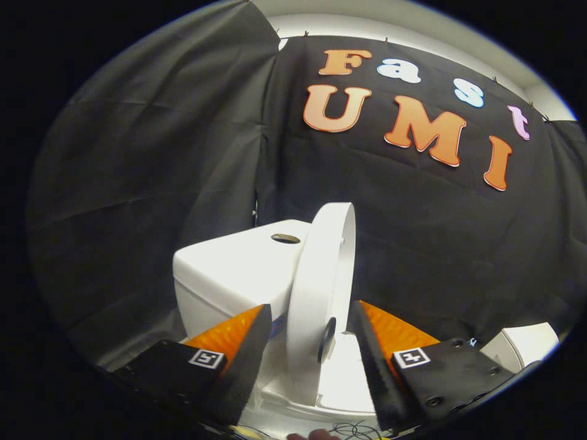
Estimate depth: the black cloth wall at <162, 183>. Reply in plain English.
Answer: The black cloth wall at <162, 183> is at a depth of 77.4 centimetres.
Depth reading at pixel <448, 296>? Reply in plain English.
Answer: From the viewpoint of this photo, pixel <448, 296> is 82.4 centimetres away.
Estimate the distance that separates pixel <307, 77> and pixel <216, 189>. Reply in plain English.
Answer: Measured in 3D, the distance from pixel <307, 77> to pixel <216, 189> is 104.3 centimetres.
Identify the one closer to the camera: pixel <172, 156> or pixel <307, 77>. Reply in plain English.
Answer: Looking at pixel <172, 156> and pixel <307, 77>, what sits nearer the lens is pixel <172, 156>.
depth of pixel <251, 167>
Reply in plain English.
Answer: The distance from the camera to pixel <251, 167> comes out to 116.8 centimetres.
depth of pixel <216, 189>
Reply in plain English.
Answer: The range from the camera to pixel <216, 189> is 104.1 centimetres.
